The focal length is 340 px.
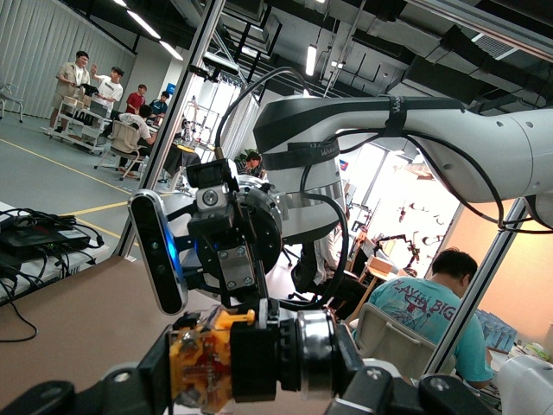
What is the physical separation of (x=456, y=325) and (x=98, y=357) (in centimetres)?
101.7

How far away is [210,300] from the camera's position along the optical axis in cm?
115.6

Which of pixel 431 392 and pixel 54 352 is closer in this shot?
pixel 431 392

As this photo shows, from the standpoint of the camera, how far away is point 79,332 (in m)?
0.75

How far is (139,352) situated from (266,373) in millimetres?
761

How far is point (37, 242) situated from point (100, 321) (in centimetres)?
33.3

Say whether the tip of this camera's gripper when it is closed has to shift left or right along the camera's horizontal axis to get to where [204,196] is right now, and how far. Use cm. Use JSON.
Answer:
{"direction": "left", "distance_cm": 4.8}

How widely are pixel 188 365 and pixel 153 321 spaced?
87.4 centimetres

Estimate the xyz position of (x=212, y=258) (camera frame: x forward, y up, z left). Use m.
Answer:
(0.272, -0.038, 0.054)

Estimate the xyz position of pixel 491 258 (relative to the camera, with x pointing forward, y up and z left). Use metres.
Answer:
(1.021, -0.146, -0.652)

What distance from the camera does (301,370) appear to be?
12.8cm

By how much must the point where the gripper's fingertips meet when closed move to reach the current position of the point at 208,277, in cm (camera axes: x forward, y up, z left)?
(12.8, 0.4, 5.1)

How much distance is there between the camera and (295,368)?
5.04 inches

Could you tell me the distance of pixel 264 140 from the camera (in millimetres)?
377

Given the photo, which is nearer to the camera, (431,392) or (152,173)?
(431,392)

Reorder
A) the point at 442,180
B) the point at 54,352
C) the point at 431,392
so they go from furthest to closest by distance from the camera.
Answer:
1. the point at 54,352
2. the point at 442,180
3. the point at 431,392

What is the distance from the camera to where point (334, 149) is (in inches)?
14.89

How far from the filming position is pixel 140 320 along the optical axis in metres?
0.89

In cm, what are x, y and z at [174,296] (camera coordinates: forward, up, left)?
(26.8, -6.9, 8.4)

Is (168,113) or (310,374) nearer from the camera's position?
(310,374)

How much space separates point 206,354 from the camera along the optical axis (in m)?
0.13

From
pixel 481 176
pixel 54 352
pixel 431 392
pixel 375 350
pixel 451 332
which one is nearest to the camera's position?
pixel 431 392

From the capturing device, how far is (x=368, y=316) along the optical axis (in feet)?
5.16

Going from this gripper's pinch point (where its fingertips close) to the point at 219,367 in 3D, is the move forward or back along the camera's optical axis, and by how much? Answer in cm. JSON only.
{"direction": "back", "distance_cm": 3.7}

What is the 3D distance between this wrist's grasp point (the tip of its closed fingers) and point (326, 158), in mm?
251

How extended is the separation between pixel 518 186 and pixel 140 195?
413 millimetres

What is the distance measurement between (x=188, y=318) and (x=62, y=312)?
831mm
